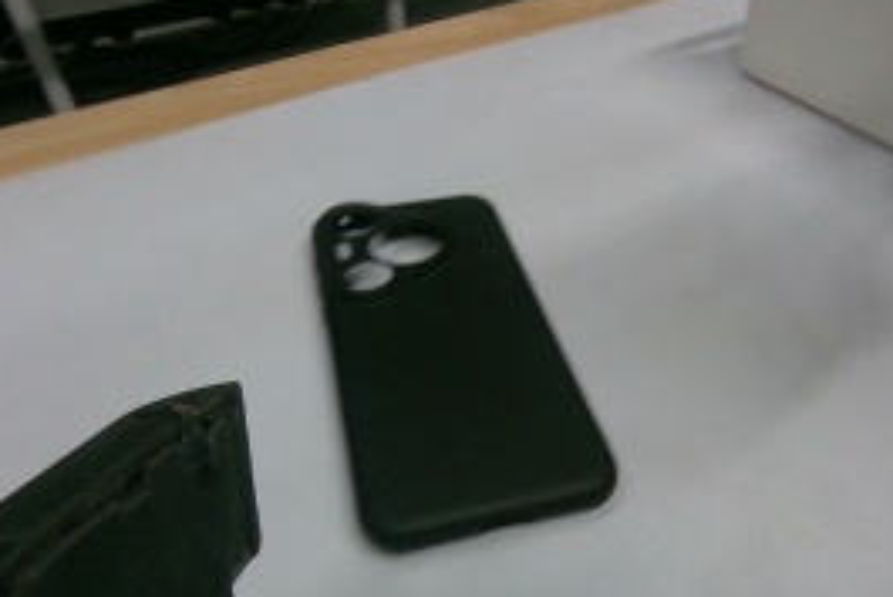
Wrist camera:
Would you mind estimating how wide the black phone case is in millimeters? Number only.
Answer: 74
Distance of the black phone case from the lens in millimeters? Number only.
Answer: 220
